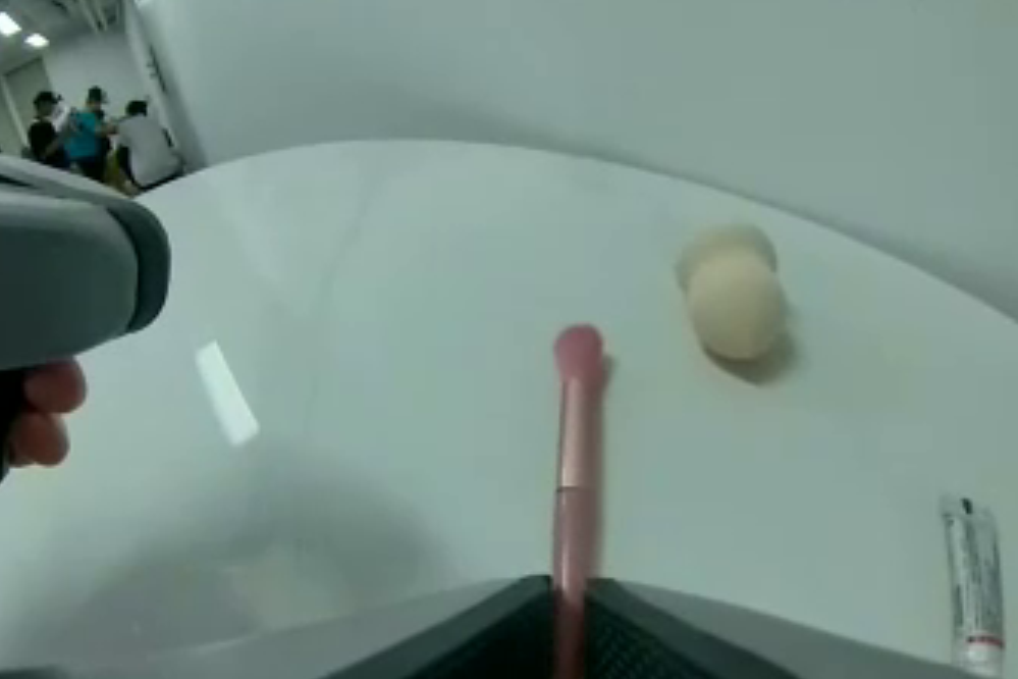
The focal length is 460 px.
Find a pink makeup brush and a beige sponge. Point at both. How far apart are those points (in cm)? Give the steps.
Pink makeup brush: at (576, 460), depth ≈ 14.6 cm
Beige sponge: at (735, 298), depth ≈ 15.8 cm
Difference in the image plane ≈ 7.8 cm
Depth difference = 15.8 - 14.6 = 1.2 cm
Distance = sqrt(difference in the image plane^2 + depth difference^2) = sqrt(7.8^2 + 1.2^2) = 7.9 cm
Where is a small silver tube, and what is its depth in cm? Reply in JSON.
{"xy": [970, 585], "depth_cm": 10.5}
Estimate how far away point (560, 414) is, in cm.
16.2
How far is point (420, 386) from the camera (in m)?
0.18
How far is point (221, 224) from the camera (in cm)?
32.5
